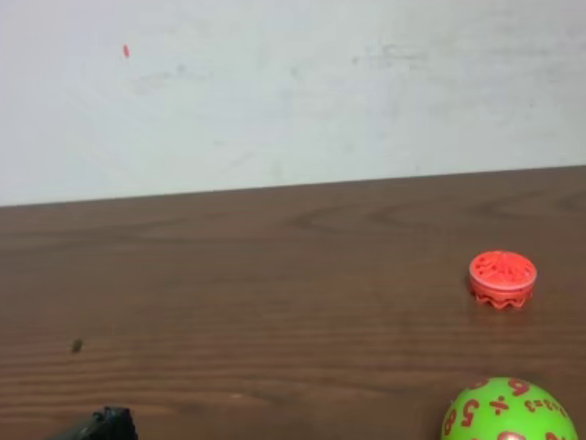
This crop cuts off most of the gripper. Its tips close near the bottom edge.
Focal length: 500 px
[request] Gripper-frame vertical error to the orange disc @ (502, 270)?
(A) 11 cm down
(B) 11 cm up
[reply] A
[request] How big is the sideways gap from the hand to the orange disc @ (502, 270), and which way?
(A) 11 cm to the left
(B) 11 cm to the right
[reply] B
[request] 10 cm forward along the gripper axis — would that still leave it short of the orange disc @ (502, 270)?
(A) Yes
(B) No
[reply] A
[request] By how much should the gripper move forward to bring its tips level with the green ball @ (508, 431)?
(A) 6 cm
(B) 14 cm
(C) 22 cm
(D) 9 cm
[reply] D
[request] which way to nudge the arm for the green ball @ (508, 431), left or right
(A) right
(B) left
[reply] A
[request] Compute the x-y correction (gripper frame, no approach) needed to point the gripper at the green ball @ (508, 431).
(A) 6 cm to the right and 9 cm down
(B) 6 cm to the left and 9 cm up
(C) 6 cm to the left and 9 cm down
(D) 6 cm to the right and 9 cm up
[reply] A
